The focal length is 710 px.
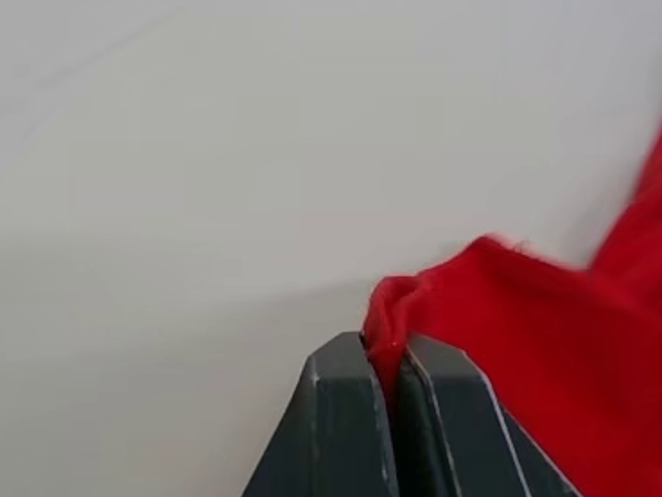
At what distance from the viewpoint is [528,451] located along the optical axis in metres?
0.067

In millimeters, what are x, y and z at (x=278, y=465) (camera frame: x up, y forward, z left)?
(-20, 65, 5)

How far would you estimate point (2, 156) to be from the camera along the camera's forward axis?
0.604 feet

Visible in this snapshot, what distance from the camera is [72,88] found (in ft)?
0.682

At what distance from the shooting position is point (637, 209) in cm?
18.9

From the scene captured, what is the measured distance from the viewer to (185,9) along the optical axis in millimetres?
247

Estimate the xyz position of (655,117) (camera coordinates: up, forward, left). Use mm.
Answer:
(47, 264, -118)

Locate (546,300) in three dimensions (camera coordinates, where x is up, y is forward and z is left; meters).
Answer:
(-0.011, 0.148, -0.044)

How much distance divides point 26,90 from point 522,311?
0.152 metres

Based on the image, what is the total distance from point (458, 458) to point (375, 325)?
5.4 cm

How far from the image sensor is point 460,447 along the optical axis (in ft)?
0.212

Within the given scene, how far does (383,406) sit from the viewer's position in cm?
7.0

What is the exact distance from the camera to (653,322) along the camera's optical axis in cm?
14.9

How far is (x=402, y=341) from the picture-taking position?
8.7cm
